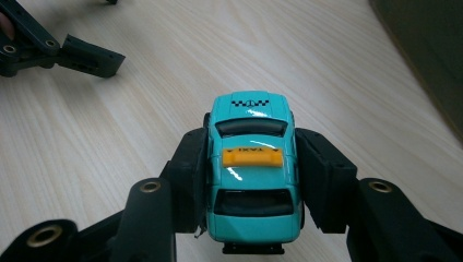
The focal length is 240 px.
[request] how wide would u say the small teal toy taxi near (254, 216) is
A rough figure will do. Tell me briefly.
[reply] Close to 3 centimeters.
[request] Need the small teal toy taxi near (254, 216)'s length. A rough figure will do. Tell me briefly.
[reply] Somewhere around 6 centimeters.
[request] What depth would a depth sensor at the camera report for the small teal toy taxi near (254, 216)? A rough figure will do. Tell me briefly.
[reply] 8 centimeters or so.
